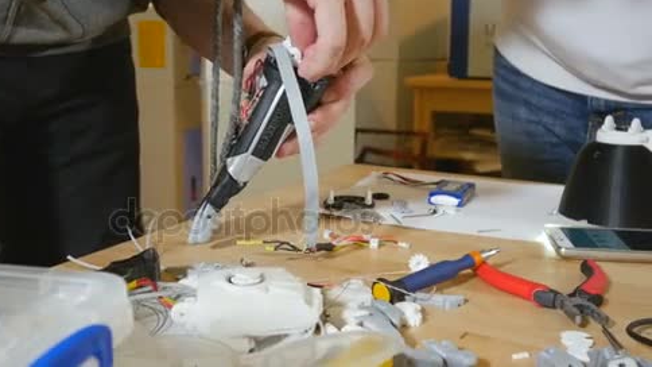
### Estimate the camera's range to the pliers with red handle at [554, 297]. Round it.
100 centimetres

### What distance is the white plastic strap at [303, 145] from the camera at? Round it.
102 centimetres

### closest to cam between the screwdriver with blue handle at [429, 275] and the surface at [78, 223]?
the screwdriver with blue handle at [429, 275]

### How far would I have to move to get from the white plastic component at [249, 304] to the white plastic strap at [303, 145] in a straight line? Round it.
16 centimetres

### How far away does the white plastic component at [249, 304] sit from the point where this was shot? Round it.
93 centimetres

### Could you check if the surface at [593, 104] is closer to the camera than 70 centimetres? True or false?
false

